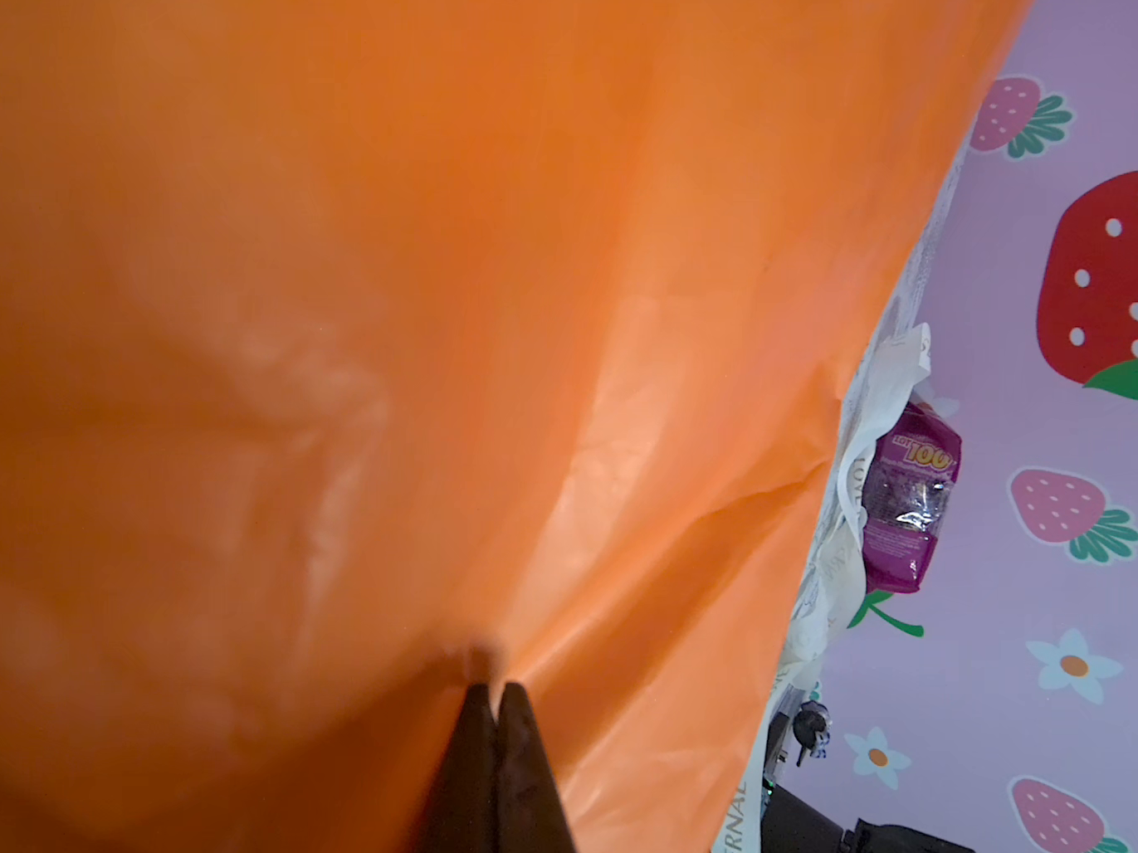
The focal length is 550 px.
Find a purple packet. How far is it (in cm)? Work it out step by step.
Position in the image: (910, 480)
Endpoints: (877, 590), (932, 409)
Apparent size = sqrt((932 - 877)^2 + (590 - 409)^2) = 189 px
Actual size ≈ 16.8 cm
Depth = focal length * actual size / apparent size = 550 * 16.8 / 189 = 48.9 cm
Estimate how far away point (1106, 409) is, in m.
0.506
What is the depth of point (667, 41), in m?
0.064
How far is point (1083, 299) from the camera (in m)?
0.509
